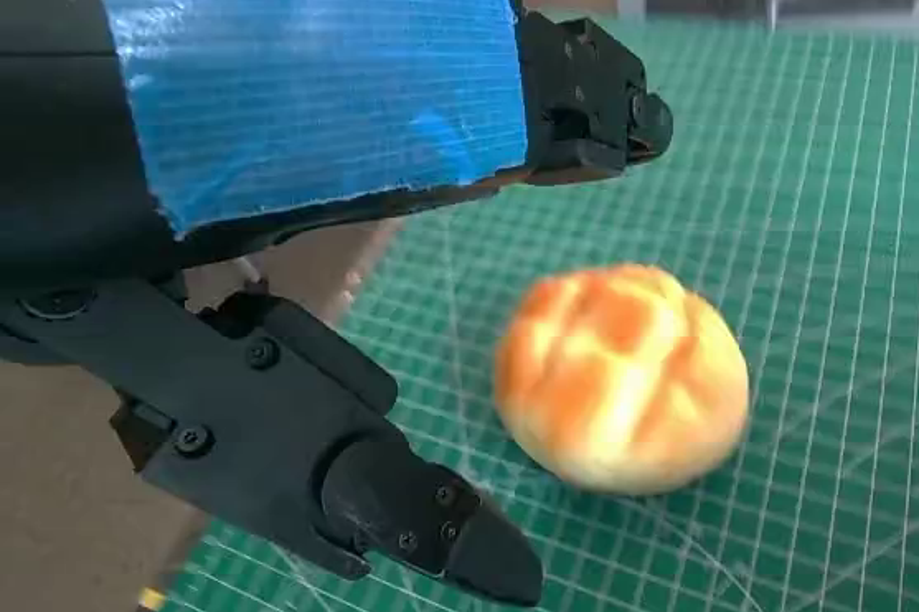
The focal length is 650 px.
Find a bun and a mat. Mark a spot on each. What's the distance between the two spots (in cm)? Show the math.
Bun: at (619, 376), depth ~ 17.8 cm
Mat: at (891, 218), depth ~ 25.8 cm
Offset across the image ~ 13.2 cm
Depth offset = 25.8 - 17.8 = 8.0 cm
Distance = sqrt(offset across the image**2 + depth offset**2) = sqrt(13.2**2 + 8.0**2) = 15.4 cm
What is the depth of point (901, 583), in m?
0.181
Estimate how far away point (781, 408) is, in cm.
21.8
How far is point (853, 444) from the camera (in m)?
0.207
